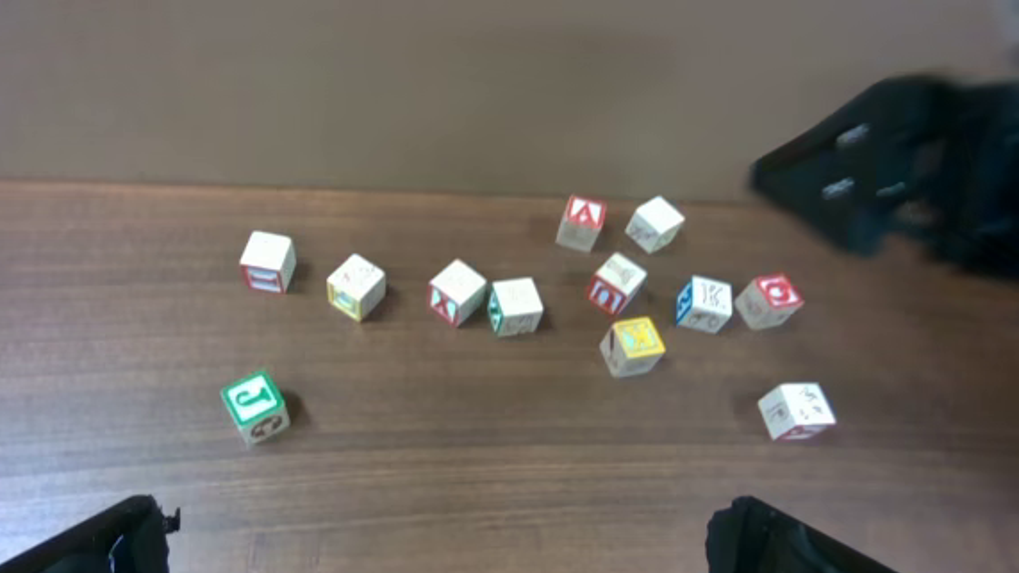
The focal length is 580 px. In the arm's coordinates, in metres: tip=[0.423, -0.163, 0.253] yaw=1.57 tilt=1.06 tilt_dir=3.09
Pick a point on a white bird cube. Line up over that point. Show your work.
White bird cube: pixel (795, 404)
Going straight down, the gripper lands: below the picture
Gap right in the picture ~ 0.259 m
Gap up in the picture ~ 0.151 m
Picture right, in the arm's axes = (cos(yaw), sin(yaw)) = (cos(1.57), sin(1.57)) = (0.001, 1.000)
Picture up, in the arm's axes = (-sin(yaw), cos(yaw)) = (-1.000, 0.001)
Move = gap right * picture right + gap up * picture up = 0.259 * (0.001, 1.000) + 0.151 * (-1.000, 0.001) = (-0.151, 0.259) m
Goal = tip + move = (0.423, -0.163) + (-0.151, 0.259) = (0.272, 0.096) m
Distance to move = sqrt((-0.151)**2 + 0.259**2) = 0.300 m
Already lined up (within 0.02 m)? 0.300 >= 0.02, so no
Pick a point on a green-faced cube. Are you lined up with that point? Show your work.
Green-faced cube: pixel (252, 395)
Going straight down, the gripper lands: below the picture
Gap right in the picture ~ -0.096 m
Gap up in the picture ~ 0.136 m
Picture right, in the arm's axes = (cos(yaw), sin(yaw)) = (cos(1.57), sin(1.57)) = (0.001, 1.000)
Picture up, in the arm's axes = (-sin(yaw), cos(yaw)) = (-1.000, 0.001)
Move = gap right * picture right + gap up * picture up = -0.096 * (0.001, 1.000) + 0.136 * (-1.000, 0.001) = (-0.136, -0.096) m
Goal = tip + move = (0.423, -0.163) + (-0.136, -0.096) = (0.287, -0.259) m
Distance to move = sqrt((-0.136)**2 + (-0.096)**2) = 0.166 m
Lined up (within 0.02 m)? 0.166 >= 0.02, so no
